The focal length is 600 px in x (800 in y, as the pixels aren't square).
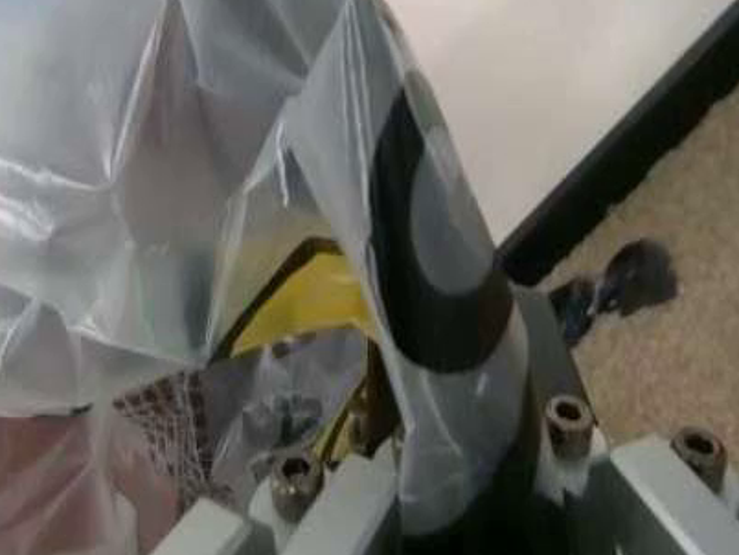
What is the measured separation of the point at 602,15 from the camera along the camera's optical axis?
0.41 metres

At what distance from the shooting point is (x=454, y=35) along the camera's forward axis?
1.326 ft

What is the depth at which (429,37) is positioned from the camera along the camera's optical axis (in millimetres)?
402

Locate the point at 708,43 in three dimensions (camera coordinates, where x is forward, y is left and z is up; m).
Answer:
(0.435, -0.253, 0.131)

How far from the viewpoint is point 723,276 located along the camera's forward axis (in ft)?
1.33

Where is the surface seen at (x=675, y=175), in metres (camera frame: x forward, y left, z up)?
(0.462, -0.241, 0.060)

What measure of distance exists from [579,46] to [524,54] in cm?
4.2

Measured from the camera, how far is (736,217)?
1.364ft

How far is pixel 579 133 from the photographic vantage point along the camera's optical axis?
0.46 meters

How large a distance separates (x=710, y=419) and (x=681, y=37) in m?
0.21

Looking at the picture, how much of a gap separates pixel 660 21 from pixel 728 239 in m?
0.13

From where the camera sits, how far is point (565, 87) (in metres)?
0.44

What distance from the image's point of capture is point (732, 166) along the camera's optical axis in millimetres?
432

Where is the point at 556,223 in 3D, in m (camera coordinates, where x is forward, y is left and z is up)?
(0.486, -0.153, 0.033)

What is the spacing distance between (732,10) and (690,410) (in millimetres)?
224

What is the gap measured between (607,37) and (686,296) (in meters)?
0.15

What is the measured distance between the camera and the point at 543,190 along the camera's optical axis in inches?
18.74
